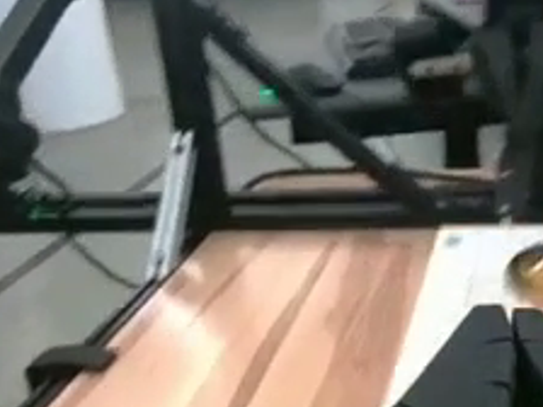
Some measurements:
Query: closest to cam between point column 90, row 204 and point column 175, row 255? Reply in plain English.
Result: Of point column 90, row 204 and point column 175, row 255, nearest the camera position is point column 175, row 255.
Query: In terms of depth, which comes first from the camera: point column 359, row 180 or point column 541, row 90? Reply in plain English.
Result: Comparing point column 359, row 180 and point column 541, row 90, the smaller distance from the camera belongs to point column 541, row 90.
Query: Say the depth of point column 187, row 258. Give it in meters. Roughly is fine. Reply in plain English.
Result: In this image, the depth of point column 187, row 258 is roughly 0.80m.
